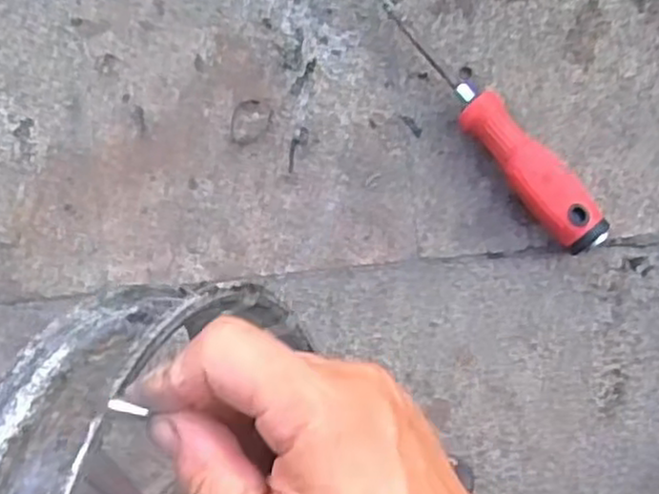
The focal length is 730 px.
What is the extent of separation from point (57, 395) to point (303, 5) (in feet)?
1.019

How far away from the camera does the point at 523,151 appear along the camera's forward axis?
428 millimetres

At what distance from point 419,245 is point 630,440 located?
0.178 meters

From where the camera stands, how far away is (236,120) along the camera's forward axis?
475 mm

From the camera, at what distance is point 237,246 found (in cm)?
47.0

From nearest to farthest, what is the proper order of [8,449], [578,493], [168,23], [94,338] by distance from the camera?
1. [8,449]
2. [94,338]
3. [578,493]
4. [168,23]

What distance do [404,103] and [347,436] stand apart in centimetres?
30.3

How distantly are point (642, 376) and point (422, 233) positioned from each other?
0.162m

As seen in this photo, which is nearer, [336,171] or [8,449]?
[8,449]

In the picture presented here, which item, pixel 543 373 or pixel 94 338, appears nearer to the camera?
pixel 94 338

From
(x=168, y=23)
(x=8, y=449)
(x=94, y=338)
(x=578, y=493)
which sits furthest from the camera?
(x=168, y=23)

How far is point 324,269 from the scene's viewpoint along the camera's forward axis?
0.462m

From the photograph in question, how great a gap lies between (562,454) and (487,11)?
0.927 feet

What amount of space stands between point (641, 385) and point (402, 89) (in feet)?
0.782

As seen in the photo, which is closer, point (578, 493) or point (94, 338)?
point (94, 338)

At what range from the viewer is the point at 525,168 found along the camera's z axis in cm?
42.6

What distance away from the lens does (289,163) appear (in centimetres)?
46.9

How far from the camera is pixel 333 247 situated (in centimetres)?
46.3

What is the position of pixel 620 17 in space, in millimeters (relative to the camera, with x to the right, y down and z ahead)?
(183, -144, 452)

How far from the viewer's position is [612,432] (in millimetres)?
433

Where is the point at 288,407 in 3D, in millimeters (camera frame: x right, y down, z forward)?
(-11, 46, 205)

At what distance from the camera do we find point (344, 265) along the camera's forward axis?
0.461 m

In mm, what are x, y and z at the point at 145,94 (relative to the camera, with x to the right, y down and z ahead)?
(-118, -98, 483)
